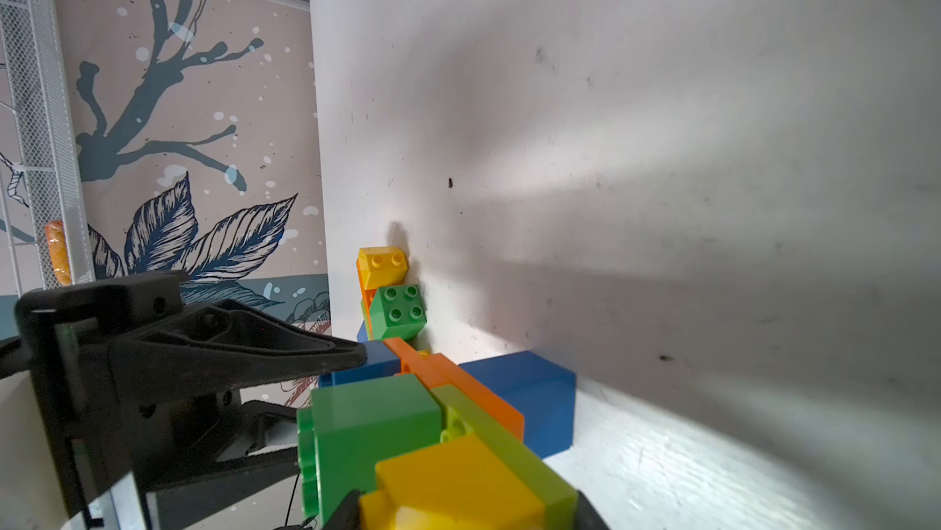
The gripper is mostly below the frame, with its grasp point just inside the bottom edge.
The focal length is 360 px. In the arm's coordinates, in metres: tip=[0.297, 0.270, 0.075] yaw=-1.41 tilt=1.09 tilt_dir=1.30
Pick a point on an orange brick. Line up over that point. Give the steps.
Orange brick: pixel (463, 386)
Going straight down, the gripper lands at: (626, 448)
Offset right in the picture ≈ -0.027 m
Offset up in the picture ≈ 0.022 m
Picture right, in the arm's axes = (cos(yaw), sin(yaw)) = (cos(-1.41), sin(-1.41)) = (0.160, -0.987)
Picture up, in the arm's axes = (-sin(yaw), cos(yaw)) = (0.987, 0.160)
Move = offset right · picture right + offset up · picture up = -0.027 · (0.160, -0.987) + 0.022 · (0.987, 0.160) = (0.017, 0.030) m
Target = tip + move = (0.297, 0.270) + (0.017, 0.030) = (0.314, 0.300) m
Distance to move = √(0.017² + 0.030²) = 0.034 m
Lined up to begin with (within 0.02 m)? 0.034 ≥ 0.02, so no
